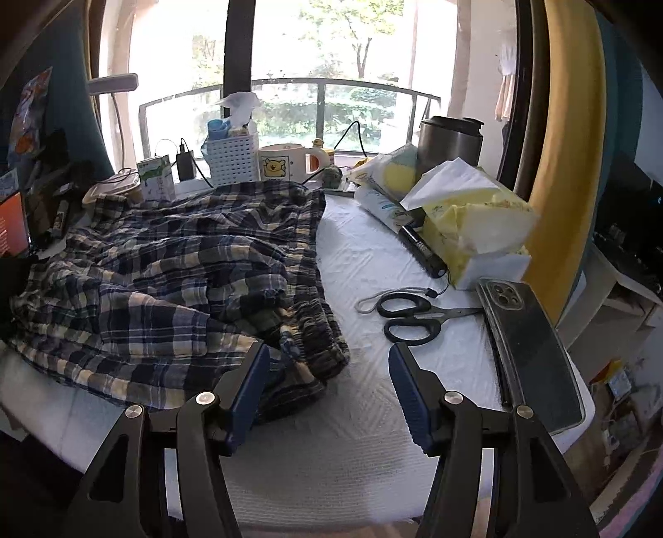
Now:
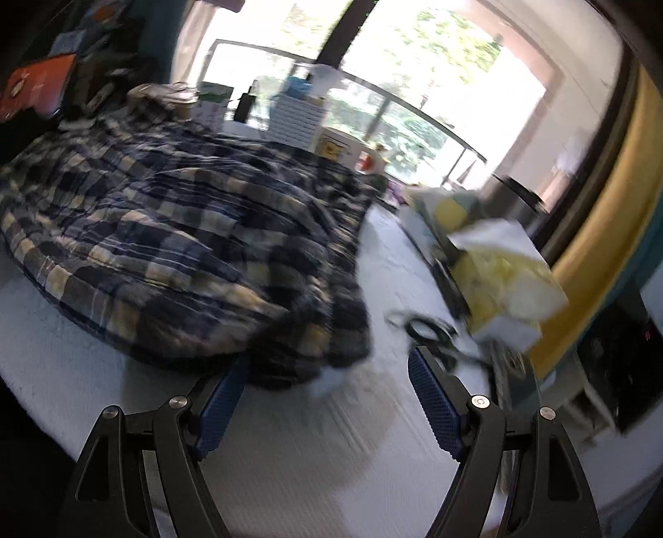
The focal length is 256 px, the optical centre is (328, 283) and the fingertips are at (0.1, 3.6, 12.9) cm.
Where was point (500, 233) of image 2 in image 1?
[443, 179]
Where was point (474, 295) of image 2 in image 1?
[445, 246]
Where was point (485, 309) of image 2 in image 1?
[456, 258]
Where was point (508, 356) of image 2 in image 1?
[496, 294]
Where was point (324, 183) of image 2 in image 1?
[275, 205]
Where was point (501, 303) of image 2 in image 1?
[467, 247]
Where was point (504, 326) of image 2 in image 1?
[481, 266]
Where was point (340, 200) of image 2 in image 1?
[289, 217]
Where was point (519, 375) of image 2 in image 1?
[515, 308]
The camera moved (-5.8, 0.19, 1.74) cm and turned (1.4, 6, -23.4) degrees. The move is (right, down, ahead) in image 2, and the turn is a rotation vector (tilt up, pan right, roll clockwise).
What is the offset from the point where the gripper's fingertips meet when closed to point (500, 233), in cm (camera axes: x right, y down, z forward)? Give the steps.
Match in image 1: (443, 179)
Lens distortion: too large to triangulate
Estimated depth ≈ 22.3 cm
Right of the camera ≈ 18.2 cm
Down from the camera ≈ -5.3 cm
Offset = (right, down, depth) − fingertips = (18.2, -5.3, 22.3) − (0.1, 3.6, 12.9) = (18.1, -8.9, 9.4) cm
Would the fingertips close on that exact spot? no
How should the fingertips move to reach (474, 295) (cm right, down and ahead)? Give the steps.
Match in image 1: (445, 246)
Lens distortion: too large to triangulate
Estimated depth ≈ 24.7 cm
Right of the camera ≈ 15.9 cm
Down from the camera ≈ 1.4 cm
Offset = (right, down, depth) − fingertips = (15.9, 1.4, 24.7) − (0.1, 3.6, 12.9) = (15.8, -2.2, 11.8) cm
Would the fingertips close on that exact spot? no
